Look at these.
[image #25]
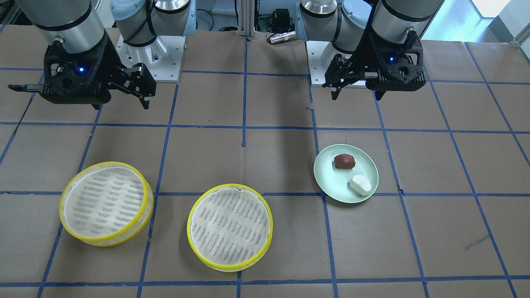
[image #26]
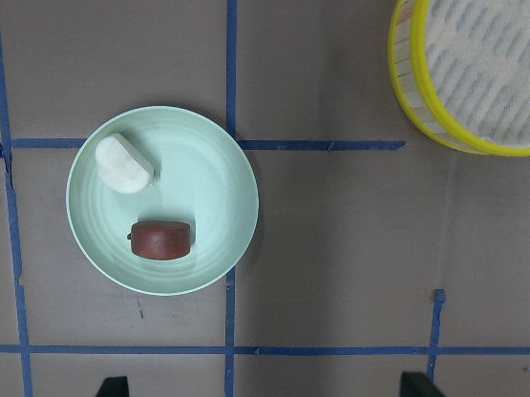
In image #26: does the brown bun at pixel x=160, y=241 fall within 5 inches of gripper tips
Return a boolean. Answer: false
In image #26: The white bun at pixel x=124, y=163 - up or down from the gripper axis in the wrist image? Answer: up
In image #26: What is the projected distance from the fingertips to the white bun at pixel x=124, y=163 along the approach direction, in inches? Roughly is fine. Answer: 12 inches
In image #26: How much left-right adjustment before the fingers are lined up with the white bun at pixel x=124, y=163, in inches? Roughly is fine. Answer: 5 inches left
